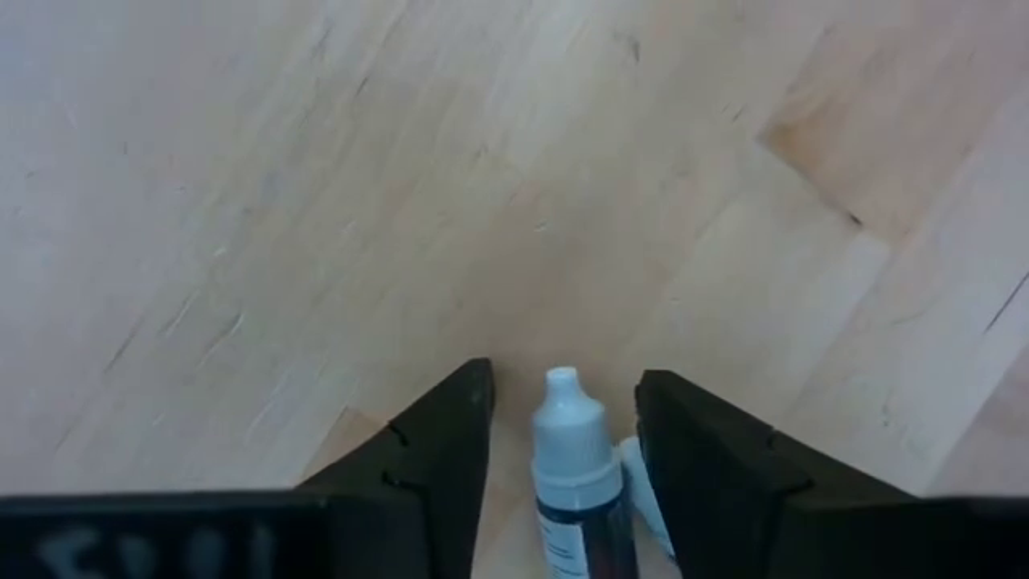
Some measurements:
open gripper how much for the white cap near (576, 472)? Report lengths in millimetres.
Close to 14 millimetres.
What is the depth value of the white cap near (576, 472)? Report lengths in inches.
That's 3.9 inches.
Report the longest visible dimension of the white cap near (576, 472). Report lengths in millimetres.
It's 27 millimetres long.
